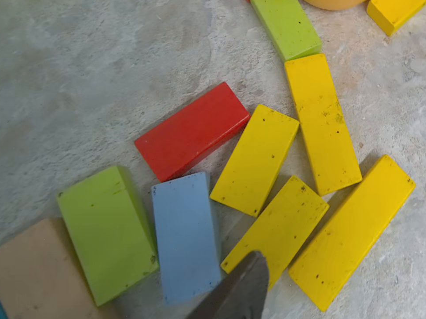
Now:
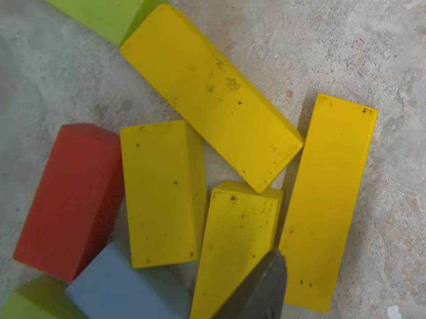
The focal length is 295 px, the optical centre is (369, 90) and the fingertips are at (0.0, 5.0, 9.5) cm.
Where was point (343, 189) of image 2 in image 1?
[373, 225]
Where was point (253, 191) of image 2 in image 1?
[317, 192]
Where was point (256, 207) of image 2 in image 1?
[314, 203]
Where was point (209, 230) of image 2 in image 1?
[275, 201]
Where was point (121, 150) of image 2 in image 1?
[251, 117]
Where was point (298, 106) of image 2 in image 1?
[362, 155]
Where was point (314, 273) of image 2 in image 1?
[329, 274]
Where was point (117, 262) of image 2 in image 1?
[201, 187]
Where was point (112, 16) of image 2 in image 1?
[293, 43]
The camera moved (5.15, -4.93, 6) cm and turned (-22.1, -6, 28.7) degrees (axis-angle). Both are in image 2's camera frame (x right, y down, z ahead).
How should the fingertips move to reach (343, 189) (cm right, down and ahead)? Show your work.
Same point in image 1: (373, 225)
Lens distortion: small
Without the rotation = (373, 225) rotated by (22.1, 6, -28.7) degrees = (435, 84)
Parallax in y = 84 - 189 = -105 px
Pixels from centre = 84 - 90 = -6 px
Depth = (focal length * move down - pixels from centre * move ahead) / parallax = (295 * (-4.93) - (-6) * 6) / (-105) = (-1454.35 - (-36)) / (-105) = -1418.35 / (-105) = 13.5 cm
Right of the camera ~ -1.2 cm
Down from the camera ~ 4.2 cm
From the fingertips = (right, down, depth) - fingertips = (-1.2, 4.2, 13.5) - (0.0, 5.0, 9.5) = (-1.2, -0.8, 4.0) cm
Is that point where the fingertips would close? no
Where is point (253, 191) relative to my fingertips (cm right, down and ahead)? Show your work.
Same point in image 1: (317, 192)
Lens distortion: small
Without the rotation = (317, 192) rotated by (22.1, 6, -28.7) degrees = (374, 82)
Parallax in x = 374 - 253 = 121 px
Pixels from centre = 374 - 369 = 5 px
Depth = (focal length * move right - pixels from centre * move ahead) / parallax = (295 * 5.15 - 5 * 6) / 121 = (1519.25 - 30) / 121 = 1489.25 / 121 = 12.3 cm
Right of the camera ~ -4.8 cm
Down from the camera ~ 3.9 cm
From the fingertips = (right, down, depth) - fingertips = (-4.8, 3.9, 12.3) - (0.0, 5.0, 9.5) = (-4.8, -1.1, 2.8) cm
Is that point where the fingertips would close? no
